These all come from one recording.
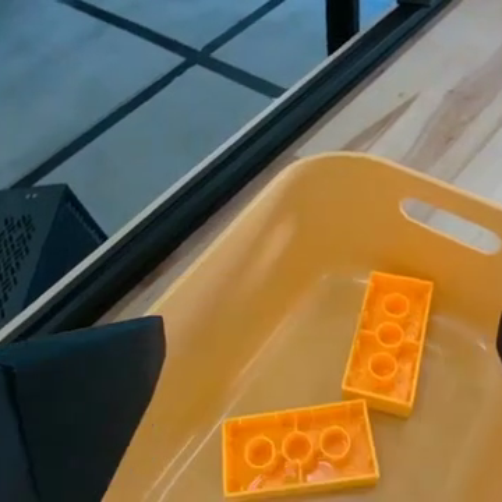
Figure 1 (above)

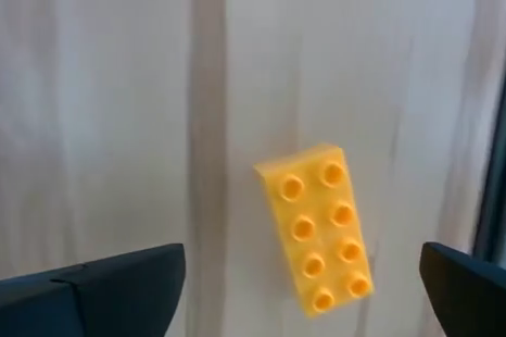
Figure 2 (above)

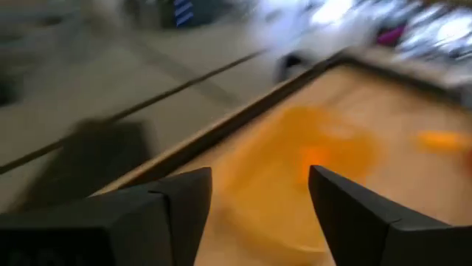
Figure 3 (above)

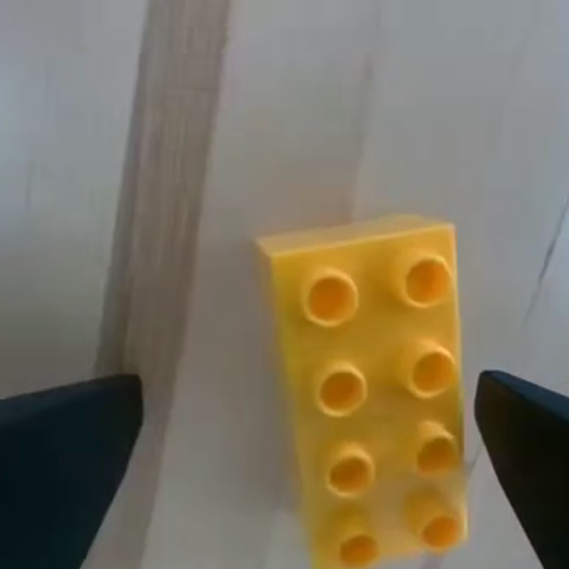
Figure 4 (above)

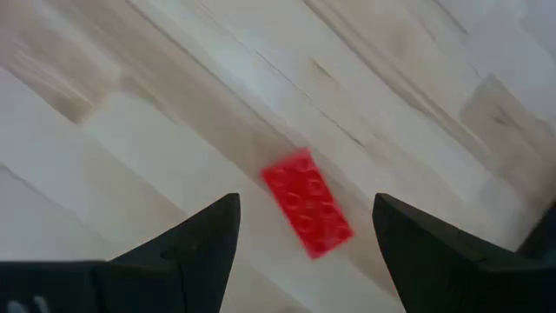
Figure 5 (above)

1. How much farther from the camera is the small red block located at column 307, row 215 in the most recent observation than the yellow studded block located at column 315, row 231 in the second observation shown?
3.8 centimetres
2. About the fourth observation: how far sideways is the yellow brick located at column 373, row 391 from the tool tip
Right 1.0 centimetres
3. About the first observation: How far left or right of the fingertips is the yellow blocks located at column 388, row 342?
Right 3.6 centimetres
